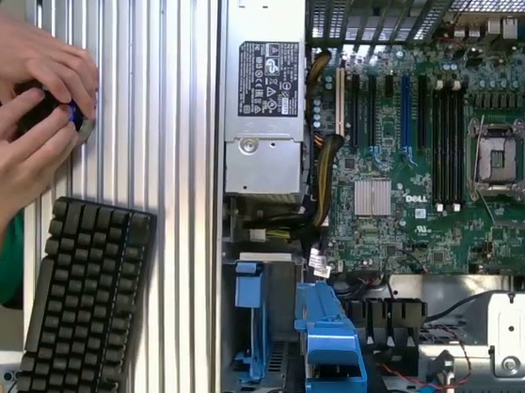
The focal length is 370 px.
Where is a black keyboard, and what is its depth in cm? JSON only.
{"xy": [79, 324], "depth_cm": 43.9}
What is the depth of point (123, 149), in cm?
47.4
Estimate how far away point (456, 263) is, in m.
0.448
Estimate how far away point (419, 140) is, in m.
0.445
